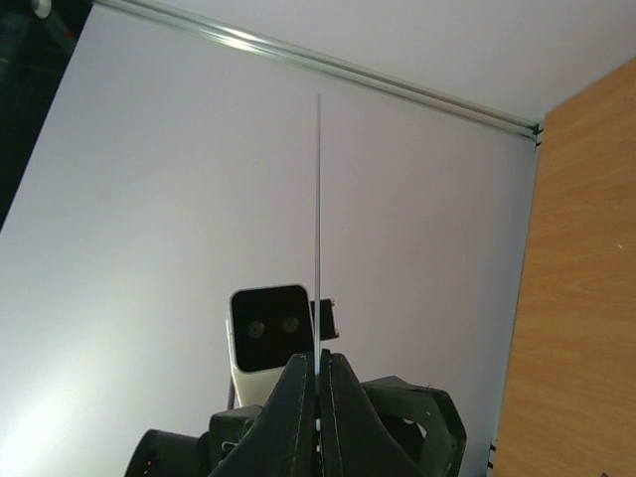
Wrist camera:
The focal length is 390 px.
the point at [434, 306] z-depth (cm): 77.5
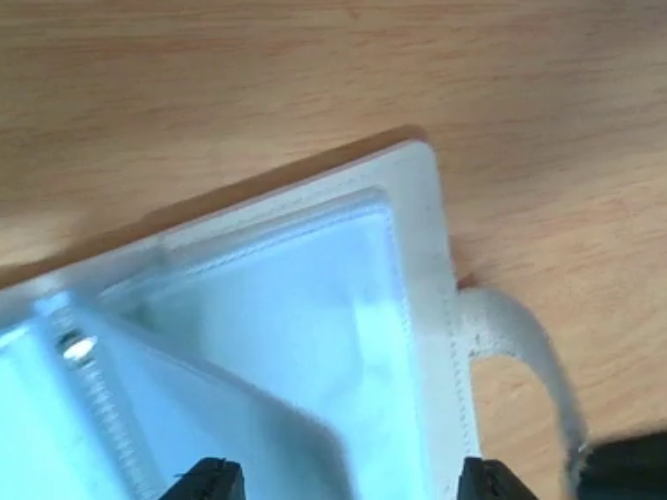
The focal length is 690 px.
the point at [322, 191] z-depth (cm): 13.9
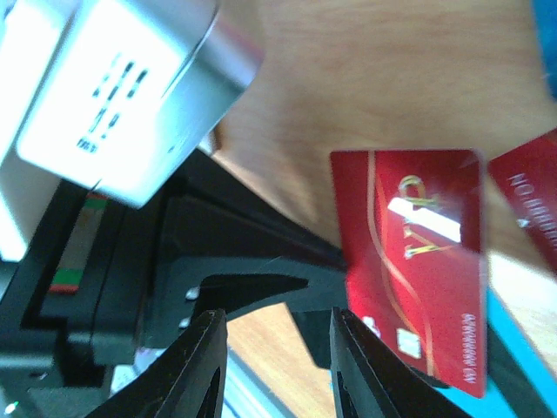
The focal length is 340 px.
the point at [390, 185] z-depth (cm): 11.4
